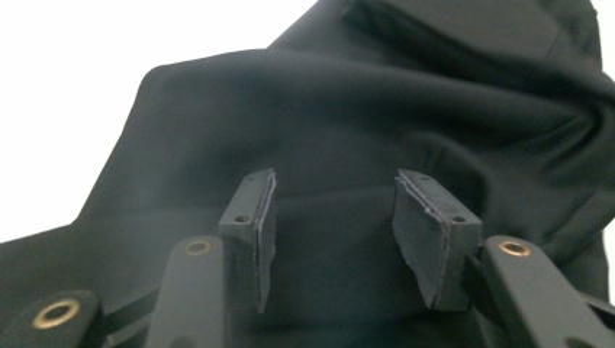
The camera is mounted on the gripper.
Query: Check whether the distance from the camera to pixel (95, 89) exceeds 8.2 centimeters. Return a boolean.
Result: True
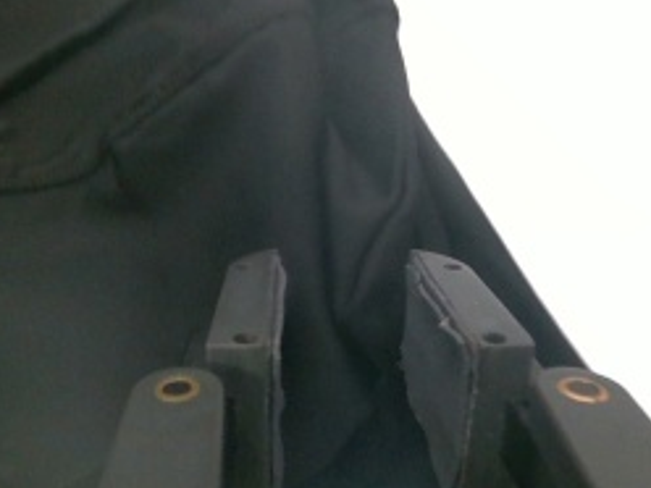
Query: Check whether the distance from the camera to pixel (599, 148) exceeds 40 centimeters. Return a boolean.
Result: False
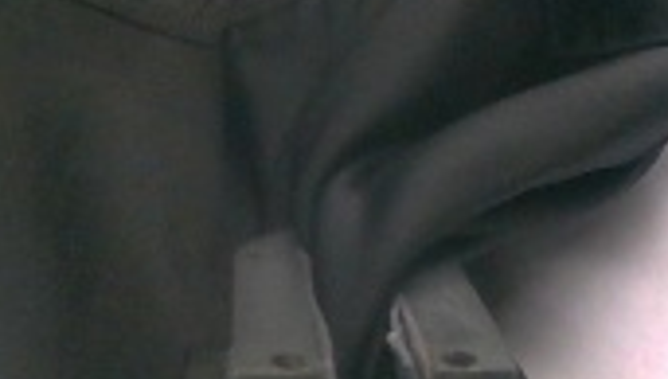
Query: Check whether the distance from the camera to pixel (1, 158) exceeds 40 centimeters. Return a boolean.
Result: False
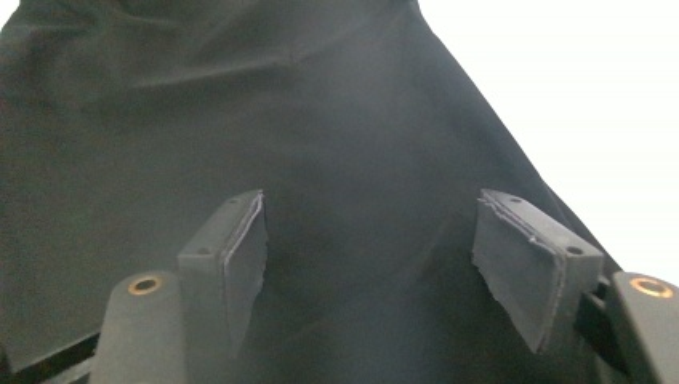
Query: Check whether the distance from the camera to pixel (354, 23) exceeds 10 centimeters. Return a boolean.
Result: True
